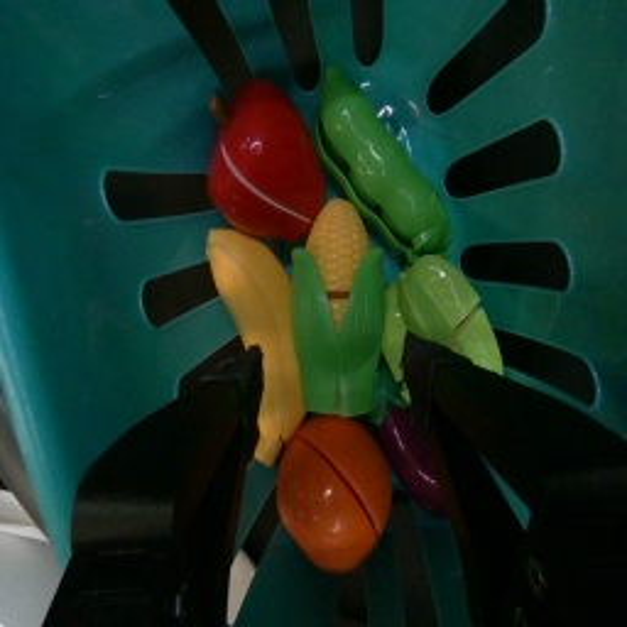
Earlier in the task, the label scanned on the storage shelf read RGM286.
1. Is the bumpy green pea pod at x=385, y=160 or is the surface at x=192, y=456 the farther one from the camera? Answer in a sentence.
The bumpy green pea pod at x=385, y=160 is further.
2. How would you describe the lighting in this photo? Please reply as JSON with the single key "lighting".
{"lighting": "dim"}
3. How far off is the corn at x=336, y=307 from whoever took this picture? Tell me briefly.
Close to 17.2 cm.
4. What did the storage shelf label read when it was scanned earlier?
The storage shelf label read RGM286.
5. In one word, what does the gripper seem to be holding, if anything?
Unclear
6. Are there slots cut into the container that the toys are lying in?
Yes, the container has several long slots around its base.
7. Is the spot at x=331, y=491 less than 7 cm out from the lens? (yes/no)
No.
